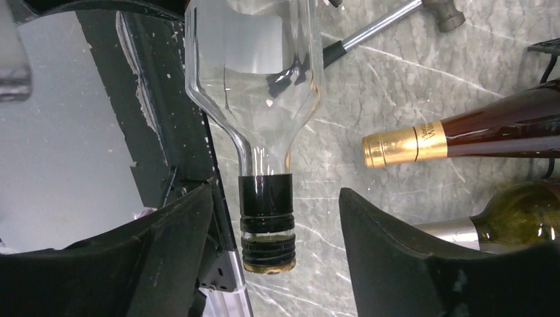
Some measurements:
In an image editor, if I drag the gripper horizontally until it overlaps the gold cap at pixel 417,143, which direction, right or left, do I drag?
right
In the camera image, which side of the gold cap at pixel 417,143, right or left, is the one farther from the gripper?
right
